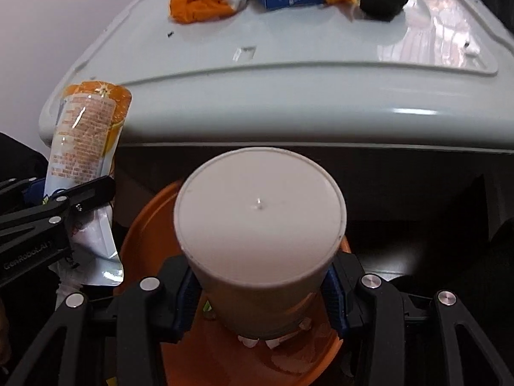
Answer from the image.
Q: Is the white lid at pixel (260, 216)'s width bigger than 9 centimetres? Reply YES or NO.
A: NO.
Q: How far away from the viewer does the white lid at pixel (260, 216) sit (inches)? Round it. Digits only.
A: 3
